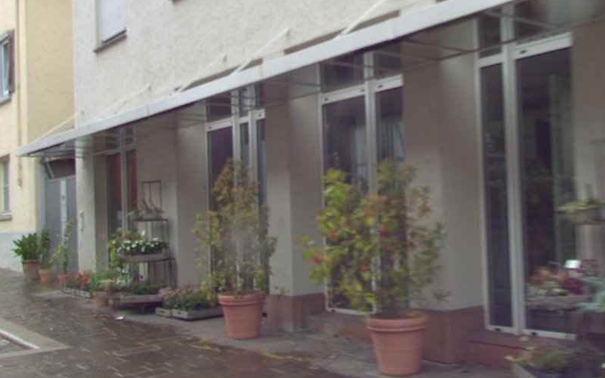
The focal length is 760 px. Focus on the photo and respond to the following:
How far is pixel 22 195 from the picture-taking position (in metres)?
17.2

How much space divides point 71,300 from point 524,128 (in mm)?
8877

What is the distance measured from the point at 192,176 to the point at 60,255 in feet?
14.5

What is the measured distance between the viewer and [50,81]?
17.3m

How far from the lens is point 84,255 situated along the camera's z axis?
14.1 m

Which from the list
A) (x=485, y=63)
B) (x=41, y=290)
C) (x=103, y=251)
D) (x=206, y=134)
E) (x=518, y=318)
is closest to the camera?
(x=518, y=318)

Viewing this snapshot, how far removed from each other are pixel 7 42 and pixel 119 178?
6.07 meters

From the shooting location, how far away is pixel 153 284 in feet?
36.5

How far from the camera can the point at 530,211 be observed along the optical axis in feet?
21.0

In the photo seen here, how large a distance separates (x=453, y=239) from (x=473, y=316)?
705mm

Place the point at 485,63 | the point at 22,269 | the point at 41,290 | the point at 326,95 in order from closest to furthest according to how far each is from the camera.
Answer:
the point at 485,63, the point at 326,95, the point at 41,290, the point at 22,269

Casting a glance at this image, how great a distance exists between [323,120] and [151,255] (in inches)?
126

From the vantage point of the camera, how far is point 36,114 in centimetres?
1703

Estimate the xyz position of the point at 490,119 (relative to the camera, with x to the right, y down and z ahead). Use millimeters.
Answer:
(1675, -606, 6737)

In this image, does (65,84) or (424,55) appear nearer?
(424,55)

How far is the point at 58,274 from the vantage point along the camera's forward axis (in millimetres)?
15760

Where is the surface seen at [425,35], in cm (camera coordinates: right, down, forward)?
(88, -108, 547)

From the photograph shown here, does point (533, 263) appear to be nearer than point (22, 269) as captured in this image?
Yes

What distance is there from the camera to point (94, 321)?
41.6 ft

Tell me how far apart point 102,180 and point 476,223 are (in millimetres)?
8787

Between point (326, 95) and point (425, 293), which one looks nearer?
point (425, 293)

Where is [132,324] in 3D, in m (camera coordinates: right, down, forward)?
(-2.21, 1.71, 9.92)

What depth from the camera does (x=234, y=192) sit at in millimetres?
9909
